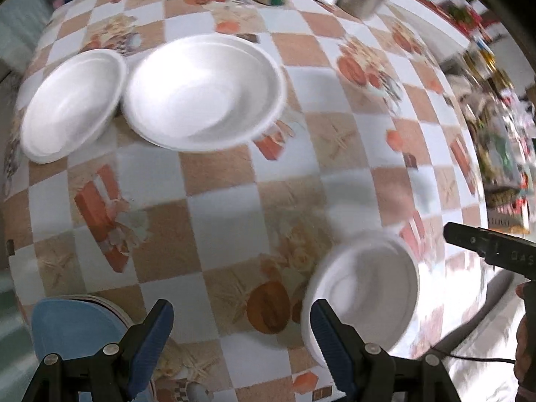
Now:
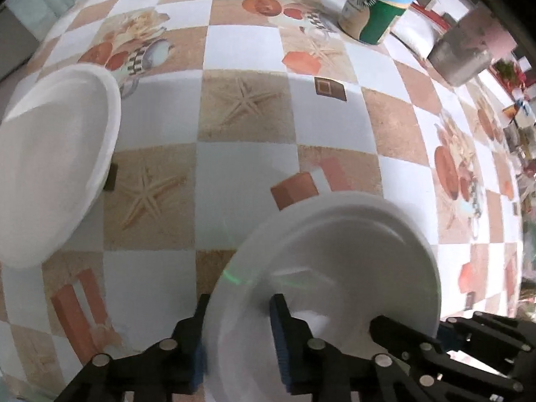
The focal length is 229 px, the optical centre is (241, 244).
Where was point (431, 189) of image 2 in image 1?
[336, 79]
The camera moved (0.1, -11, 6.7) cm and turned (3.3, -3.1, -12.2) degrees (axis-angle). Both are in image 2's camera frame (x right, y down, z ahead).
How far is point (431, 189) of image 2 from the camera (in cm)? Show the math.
In image 1: (336, 79)
Lens distortion: too large to triangulate
Depth by eye ≈ 14.2 cm
